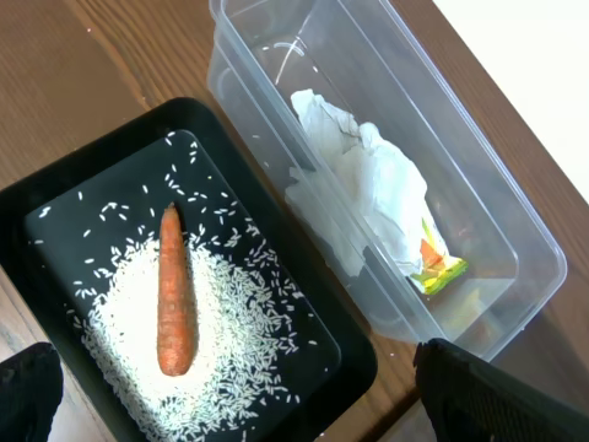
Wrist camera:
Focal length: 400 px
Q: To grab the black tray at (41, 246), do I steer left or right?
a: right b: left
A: b
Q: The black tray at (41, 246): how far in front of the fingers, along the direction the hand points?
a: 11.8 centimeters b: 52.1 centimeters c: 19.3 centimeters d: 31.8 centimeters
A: c
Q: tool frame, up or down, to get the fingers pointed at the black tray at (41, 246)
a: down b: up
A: a
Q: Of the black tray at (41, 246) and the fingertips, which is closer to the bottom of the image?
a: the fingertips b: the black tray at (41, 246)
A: a
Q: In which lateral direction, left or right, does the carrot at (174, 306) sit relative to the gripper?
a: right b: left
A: b
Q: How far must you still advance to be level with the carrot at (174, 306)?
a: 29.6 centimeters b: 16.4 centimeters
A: b
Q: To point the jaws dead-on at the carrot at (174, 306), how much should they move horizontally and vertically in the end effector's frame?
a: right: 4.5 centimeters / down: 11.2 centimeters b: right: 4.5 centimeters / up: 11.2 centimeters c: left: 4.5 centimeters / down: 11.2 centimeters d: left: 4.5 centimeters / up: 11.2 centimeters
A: c
